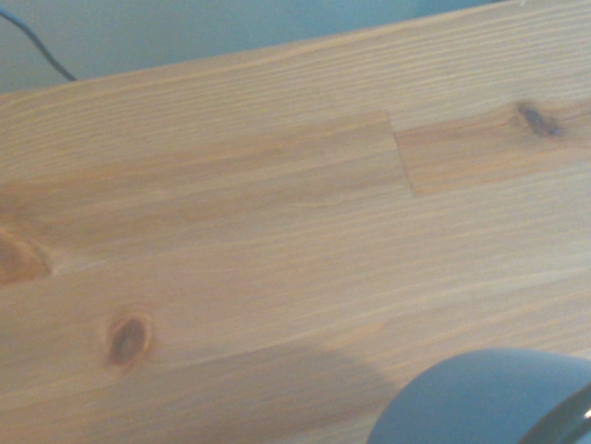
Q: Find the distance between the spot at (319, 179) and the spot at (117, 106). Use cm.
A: about 9.2 cm
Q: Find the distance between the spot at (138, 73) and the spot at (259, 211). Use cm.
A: about 8.4 cm
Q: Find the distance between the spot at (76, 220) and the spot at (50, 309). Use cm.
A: about 3.7 cm
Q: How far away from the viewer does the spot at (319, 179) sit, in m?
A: about 0.287 m
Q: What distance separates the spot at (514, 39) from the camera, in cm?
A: about 32.2 cm
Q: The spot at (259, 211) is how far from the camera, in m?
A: about 0.279 m
